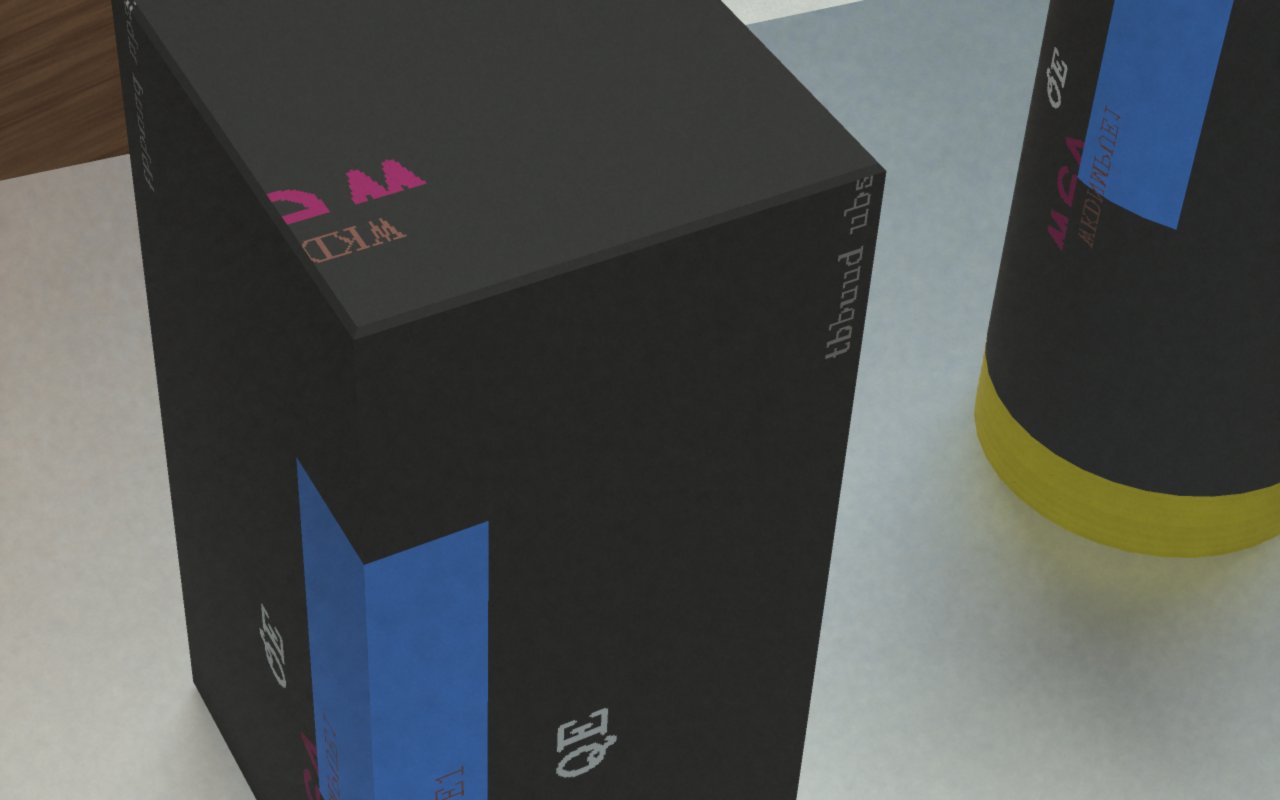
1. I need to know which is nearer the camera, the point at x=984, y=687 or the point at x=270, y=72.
the point at x=270, y=72
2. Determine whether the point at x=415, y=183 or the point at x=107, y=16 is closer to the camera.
the point at x=415, y=183
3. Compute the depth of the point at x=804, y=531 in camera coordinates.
31.8 cm
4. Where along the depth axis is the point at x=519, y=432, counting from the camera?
27.8 cm
